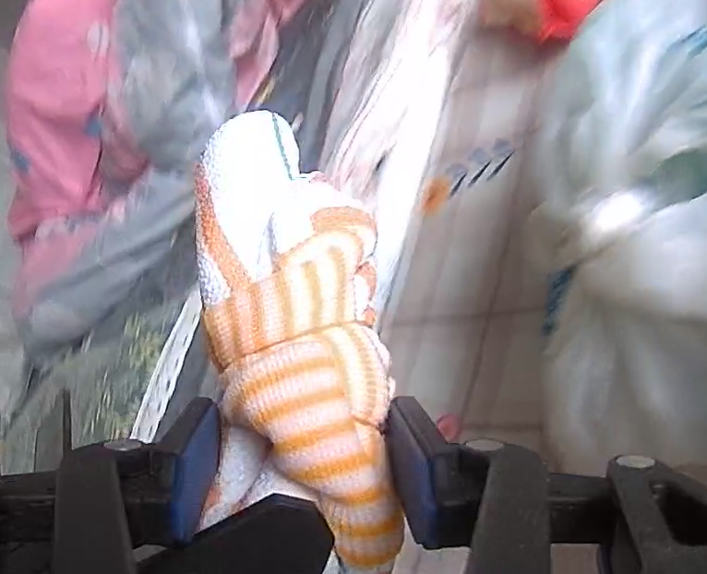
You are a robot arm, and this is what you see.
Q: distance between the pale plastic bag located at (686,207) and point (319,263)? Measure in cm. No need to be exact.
15 centimetres
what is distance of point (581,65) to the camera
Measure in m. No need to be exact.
0.28 metres
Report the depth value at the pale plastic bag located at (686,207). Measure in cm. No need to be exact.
22 centimetres
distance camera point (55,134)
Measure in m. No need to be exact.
1.28 metres
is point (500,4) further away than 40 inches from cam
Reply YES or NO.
NO
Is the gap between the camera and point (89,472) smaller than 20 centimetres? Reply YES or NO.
YES
